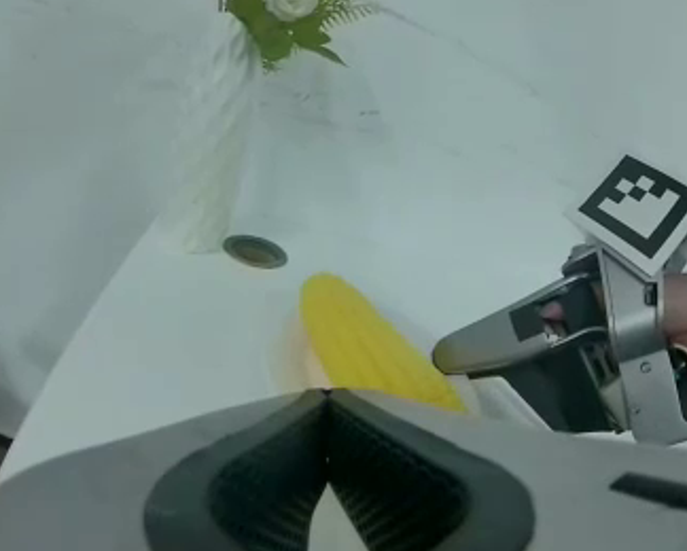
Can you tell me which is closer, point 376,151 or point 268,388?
point 268,388

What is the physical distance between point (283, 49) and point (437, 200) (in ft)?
1.160

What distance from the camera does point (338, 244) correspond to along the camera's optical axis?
451mm

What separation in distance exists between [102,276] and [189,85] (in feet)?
1.174

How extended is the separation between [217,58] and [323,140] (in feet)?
0.726

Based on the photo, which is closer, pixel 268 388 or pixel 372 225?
pixel 268 388

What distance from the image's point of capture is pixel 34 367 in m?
0.457

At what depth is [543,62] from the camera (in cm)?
42.3

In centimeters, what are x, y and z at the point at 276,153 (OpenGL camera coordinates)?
(-8.9, 16.4, -40.4)

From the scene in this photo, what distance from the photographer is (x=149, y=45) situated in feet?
0.948

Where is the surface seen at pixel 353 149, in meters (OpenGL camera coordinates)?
(0.015, 0.178, -0.429)

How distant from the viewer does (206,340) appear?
0.683 ft

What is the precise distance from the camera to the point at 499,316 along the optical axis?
20.5cm

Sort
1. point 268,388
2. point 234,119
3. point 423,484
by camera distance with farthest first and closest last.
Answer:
point 234,119, point 268,388, point 423,484

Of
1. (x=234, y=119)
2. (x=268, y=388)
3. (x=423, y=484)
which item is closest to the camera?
(x=423, y=484)

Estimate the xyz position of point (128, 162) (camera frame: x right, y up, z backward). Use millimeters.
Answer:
(-285, 146, -353)

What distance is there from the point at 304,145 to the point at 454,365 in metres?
0.332

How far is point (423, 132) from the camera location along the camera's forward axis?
1.446 ft

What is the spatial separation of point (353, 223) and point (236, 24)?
1.078ft

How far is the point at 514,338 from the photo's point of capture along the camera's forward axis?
0.194 meters

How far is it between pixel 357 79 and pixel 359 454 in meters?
0.427

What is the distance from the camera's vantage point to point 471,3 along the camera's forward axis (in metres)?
0.353

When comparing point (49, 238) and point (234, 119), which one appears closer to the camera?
point (234, 119)
